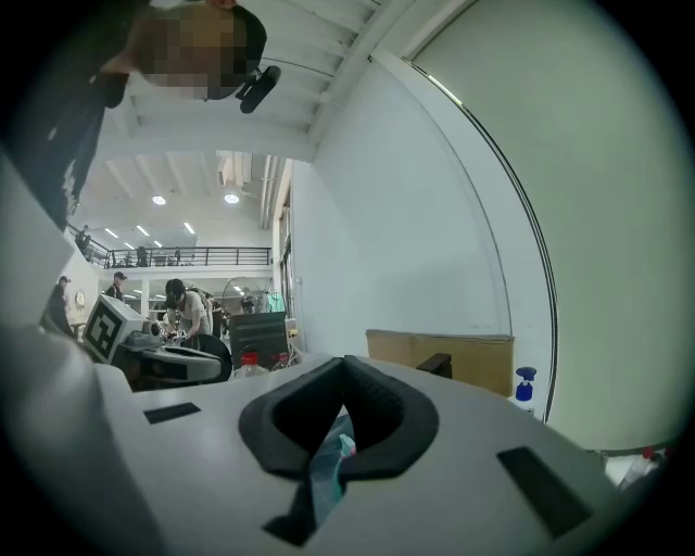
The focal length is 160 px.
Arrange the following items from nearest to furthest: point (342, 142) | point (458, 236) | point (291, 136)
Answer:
point (458, 236)
point (342, 142)
point (291, 136)

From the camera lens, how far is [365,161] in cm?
81.0

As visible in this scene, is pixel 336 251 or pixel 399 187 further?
pixel 336 251

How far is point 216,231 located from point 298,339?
537.3 cm

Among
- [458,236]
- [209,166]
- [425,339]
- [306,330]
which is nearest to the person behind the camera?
[458,236]

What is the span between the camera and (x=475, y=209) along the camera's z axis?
1.219 feet

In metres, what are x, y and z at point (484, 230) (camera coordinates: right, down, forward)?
(0.375, -0.118, 0.353)

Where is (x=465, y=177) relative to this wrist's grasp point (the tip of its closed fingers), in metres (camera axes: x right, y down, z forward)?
(0.366, -0.342, 0.274)

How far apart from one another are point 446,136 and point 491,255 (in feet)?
1.31

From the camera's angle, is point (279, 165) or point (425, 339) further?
point (279, 165)

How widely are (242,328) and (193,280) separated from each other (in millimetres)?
5565

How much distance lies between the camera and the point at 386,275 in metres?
0.71

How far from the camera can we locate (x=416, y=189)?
0.55 meters

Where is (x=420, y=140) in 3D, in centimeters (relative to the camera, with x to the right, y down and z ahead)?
(29.5, -51.9, 49.7)

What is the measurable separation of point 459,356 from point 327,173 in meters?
1.49

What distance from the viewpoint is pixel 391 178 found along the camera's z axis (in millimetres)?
654

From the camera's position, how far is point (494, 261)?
33.3 cm

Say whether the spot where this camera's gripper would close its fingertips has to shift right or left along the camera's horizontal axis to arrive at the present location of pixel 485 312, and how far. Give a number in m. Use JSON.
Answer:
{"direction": "right", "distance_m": 0.385}

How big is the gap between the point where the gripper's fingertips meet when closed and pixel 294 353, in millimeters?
1367

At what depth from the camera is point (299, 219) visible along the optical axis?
2.15m

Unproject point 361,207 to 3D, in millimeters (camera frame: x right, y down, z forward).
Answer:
(92, -369, 867)

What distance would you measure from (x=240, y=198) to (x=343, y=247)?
628.3 cm

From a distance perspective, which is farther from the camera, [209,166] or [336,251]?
[209,166]

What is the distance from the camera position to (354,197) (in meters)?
0.92

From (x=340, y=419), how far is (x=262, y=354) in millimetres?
1066

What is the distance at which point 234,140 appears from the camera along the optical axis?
1132 mm

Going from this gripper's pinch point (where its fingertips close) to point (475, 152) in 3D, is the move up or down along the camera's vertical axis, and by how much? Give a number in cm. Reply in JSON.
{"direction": "up", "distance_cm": 39.4}
